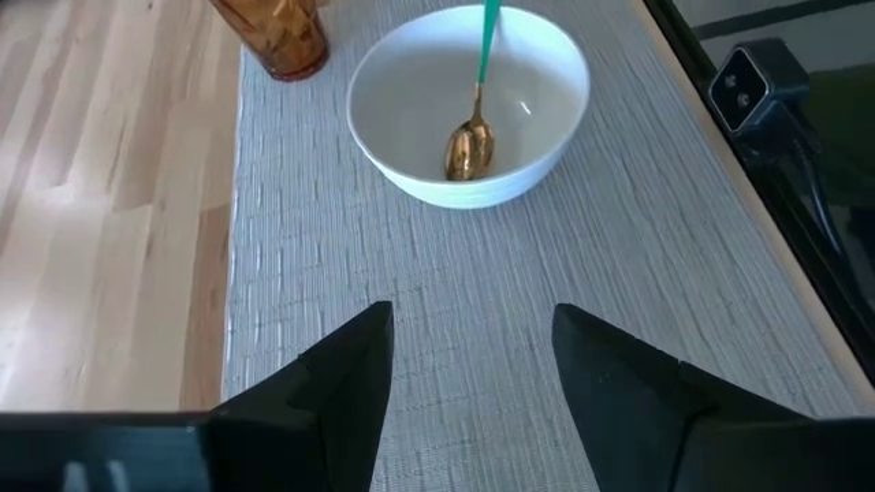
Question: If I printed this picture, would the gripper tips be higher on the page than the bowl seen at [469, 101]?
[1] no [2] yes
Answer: 1

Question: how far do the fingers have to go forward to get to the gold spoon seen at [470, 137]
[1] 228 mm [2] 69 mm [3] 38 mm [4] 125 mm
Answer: 1

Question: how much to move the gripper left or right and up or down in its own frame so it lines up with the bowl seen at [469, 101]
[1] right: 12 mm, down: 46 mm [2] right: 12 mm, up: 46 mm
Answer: 2

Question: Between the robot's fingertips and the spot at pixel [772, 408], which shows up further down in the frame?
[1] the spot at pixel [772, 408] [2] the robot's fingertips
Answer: 1

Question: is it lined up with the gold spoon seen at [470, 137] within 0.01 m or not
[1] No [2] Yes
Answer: 1

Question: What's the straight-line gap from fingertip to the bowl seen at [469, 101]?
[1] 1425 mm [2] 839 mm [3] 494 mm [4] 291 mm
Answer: 4

